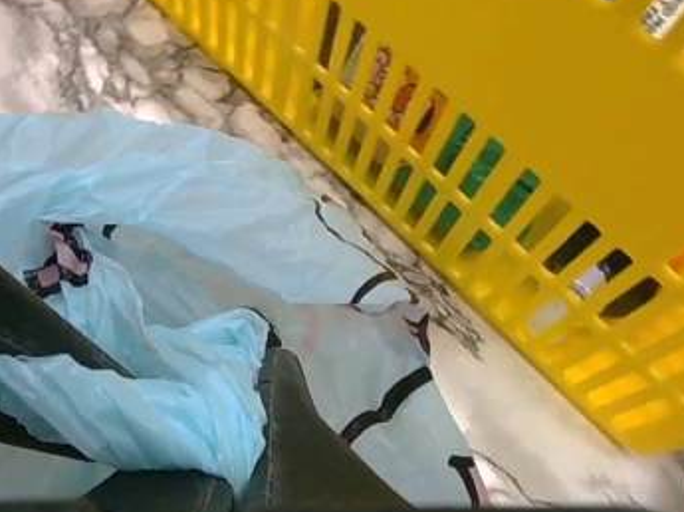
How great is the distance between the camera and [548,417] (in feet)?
1.233

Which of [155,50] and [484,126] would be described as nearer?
[484,126]

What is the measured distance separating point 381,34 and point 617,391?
0.603 feet

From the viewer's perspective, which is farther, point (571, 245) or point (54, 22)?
point (54, 22)

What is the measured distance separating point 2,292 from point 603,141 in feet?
0.743

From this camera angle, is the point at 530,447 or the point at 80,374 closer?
the point at 80,374

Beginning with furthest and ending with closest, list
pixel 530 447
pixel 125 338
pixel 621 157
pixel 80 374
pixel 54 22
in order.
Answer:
pixel 54 22 → pixel 530 447 → pixel 621 157 → pixel 125 338 → pixel 80 374

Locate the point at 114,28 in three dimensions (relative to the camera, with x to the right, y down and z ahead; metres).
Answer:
(-0.130, -0.129, 0.434)

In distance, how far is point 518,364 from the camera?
0.387 metres

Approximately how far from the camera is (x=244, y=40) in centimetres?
39.2

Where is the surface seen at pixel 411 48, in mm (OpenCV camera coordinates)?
(27, -81, 306)

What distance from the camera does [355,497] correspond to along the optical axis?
7.9cm

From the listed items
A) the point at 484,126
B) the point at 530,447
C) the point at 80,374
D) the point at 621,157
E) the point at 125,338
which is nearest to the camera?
the point at 80,374

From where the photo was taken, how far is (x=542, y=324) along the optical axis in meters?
0.357

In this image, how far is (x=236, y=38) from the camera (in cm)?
39.5

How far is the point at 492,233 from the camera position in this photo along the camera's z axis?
1.110 ft

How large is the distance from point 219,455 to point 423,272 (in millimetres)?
314

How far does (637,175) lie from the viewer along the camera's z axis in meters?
0.264

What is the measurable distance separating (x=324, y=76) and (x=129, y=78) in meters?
0.124

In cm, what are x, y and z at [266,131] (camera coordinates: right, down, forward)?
(-4.1, -6.7, 42.2)

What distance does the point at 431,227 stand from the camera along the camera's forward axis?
37.2 centimetres

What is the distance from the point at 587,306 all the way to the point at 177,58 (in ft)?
0.846

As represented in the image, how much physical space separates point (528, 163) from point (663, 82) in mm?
69
